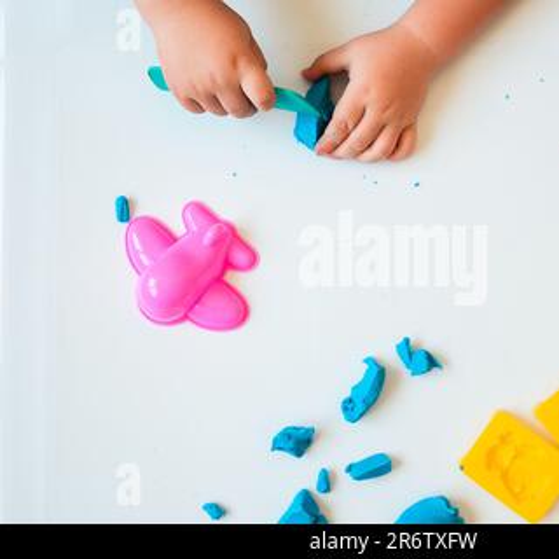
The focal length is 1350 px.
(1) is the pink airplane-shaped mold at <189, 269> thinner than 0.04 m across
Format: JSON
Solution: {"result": false}
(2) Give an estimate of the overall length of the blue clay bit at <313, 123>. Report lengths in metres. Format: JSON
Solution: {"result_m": 0.043}
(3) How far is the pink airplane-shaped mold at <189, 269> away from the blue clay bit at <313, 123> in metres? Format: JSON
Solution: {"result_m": 0.112}
